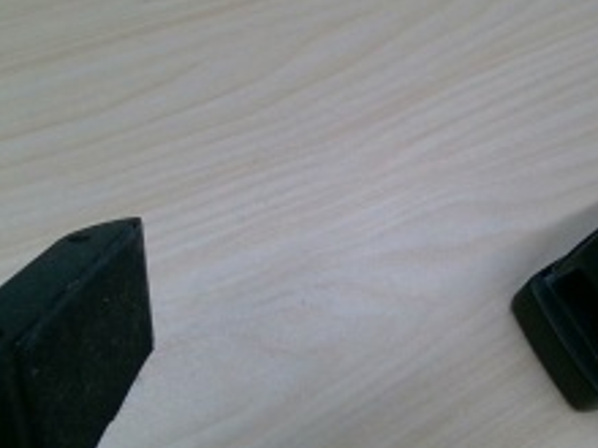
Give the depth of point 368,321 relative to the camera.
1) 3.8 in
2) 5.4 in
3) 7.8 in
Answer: 3) 7.8 in
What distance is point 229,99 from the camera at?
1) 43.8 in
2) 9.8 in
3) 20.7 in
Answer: 2) 9.8 in
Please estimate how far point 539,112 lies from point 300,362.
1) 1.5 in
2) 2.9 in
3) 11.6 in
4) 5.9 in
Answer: 4) 5.9 in
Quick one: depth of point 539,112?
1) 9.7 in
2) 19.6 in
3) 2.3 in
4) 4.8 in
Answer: 1) 9.7 in
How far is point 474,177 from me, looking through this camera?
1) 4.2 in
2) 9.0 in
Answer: 2) 9.0 in
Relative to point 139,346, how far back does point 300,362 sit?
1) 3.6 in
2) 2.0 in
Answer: 1) 3.6 in
